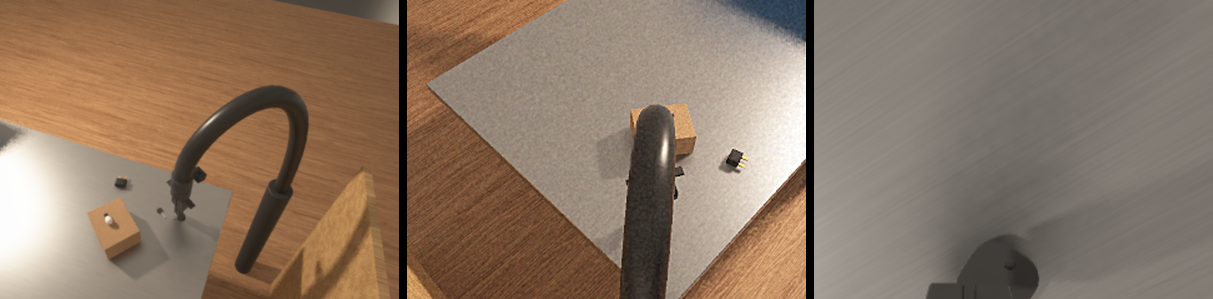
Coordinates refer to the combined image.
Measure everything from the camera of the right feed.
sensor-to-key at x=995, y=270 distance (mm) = 161
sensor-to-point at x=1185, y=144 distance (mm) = 166
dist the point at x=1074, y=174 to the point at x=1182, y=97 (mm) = 43
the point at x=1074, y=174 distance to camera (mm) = 164
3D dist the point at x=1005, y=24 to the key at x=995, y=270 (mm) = 84
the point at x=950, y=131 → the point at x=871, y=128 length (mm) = 28
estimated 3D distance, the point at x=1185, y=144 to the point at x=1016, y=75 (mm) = 62
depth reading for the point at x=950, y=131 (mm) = 162
